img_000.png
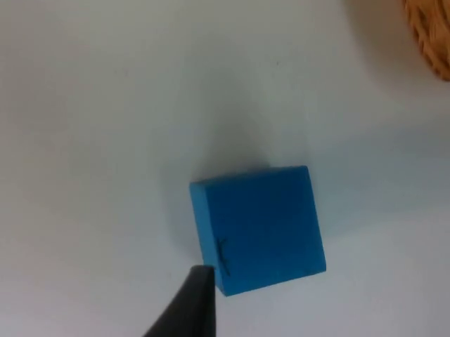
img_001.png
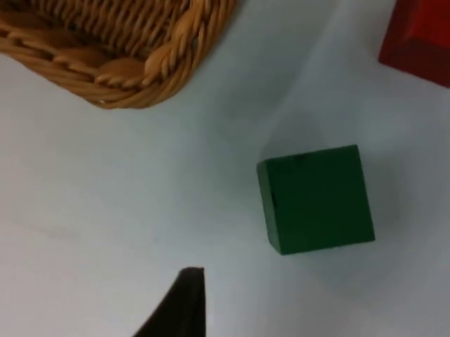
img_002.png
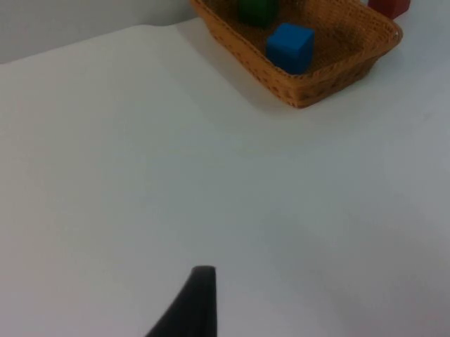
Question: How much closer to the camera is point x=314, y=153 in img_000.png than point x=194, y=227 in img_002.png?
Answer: 22.0 cm

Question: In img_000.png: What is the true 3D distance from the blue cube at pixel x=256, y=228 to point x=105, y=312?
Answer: 9.5 cm

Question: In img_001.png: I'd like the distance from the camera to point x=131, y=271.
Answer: 26.1 cm

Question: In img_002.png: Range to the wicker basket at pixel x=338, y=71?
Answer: 53.2 cm

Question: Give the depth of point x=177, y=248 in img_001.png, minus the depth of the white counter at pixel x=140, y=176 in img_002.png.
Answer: -25.6 cm

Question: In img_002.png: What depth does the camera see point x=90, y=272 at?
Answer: 43.8 cm

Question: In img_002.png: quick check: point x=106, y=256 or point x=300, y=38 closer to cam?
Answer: point x=106, y=256

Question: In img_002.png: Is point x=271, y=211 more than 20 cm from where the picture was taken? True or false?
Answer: true

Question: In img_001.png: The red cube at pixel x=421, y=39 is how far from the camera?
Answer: 22.6 cm

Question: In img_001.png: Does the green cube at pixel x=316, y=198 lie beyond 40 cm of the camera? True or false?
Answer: false

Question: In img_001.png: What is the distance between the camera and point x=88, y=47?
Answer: 24.3 cm

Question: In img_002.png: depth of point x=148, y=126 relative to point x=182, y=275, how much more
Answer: 14.3 cm

